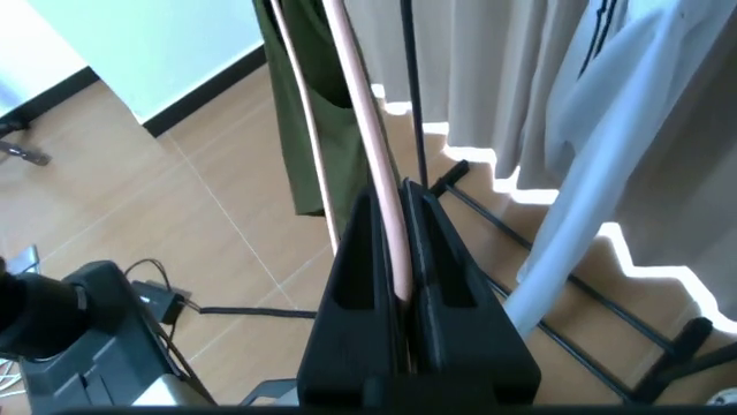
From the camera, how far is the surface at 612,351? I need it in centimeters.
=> I'd estimate 89.5 centimeters.
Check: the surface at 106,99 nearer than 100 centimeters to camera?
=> no
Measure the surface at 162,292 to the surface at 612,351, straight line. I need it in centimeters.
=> Roughly 130.8 centimeters.
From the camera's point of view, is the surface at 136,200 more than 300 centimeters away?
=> no
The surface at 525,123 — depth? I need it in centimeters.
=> Roughly 100.4 centimeters.
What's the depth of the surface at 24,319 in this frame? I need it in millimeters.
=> Depth: 372 millimeters.
